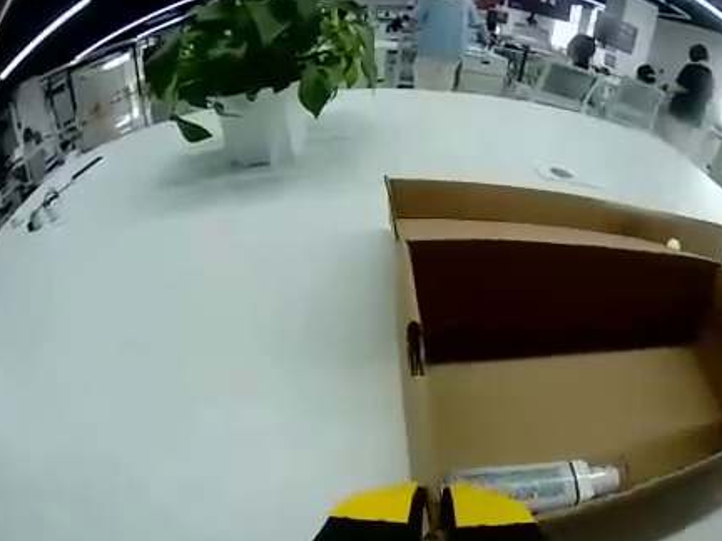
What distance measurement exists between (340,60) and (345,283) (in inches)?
14.21

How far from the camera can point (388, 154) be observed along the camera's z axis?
0.54 metres

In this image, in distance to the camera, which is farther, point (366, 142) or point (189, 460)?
point (366, 142)

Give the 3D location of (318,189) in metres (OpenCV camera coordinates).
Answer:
(-0.058, -0.106, 0.454)

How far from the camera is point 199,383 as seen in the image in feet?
0.80

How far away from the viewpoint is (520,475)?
14.5cm

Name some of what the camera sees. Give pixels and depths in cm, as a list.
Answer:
- potted plant (264, 64): 39.8 cm
- shoe box (569, 373): 22.1 cm
- white counter (184, 306): 30.8 cm
- small bottle (532, 485): 13.9 cm

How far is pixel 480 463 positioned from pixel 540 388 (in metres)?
0.07

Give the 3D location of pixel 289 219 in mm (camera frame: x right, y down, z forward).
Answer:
(-83, -60, 402)

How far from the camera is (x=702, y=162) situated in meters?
2.73

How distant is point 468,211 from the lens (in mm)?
344

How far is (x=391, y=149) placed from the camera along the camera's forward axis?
21.83 inches

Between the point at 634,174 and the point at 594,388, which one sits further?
the point at 634,174

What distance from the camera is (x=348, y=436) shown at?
20.5 cm

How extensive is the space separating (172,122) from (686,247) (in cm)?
122.4

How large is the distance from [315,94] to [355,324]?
0.31 m

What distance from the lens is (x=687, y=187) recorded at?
0.54 metres

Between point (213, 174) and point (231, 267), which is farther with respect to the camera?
point (213, 174)
